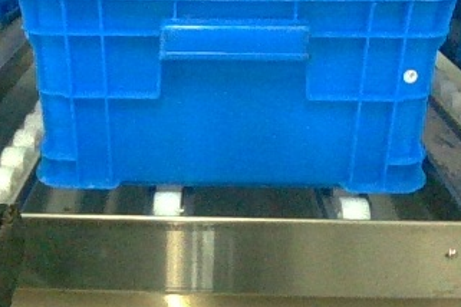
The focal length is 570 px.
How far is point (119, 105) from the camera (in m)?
0.43
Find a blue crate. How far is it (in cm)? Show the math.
Pixel: (210, 52)
Endpoints: (35, 53), (435, 57)
Size in the image = √((435 - 35)² + (57 - 53)²) = 400 px
Physical size ≈ 28.9 cm
Depth = focal length · physical size / size in the image = 570 · 28.9 / 400 = 41.2 cm
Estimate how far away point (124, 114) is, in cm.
43.0
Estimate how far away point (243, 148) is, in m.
0.44
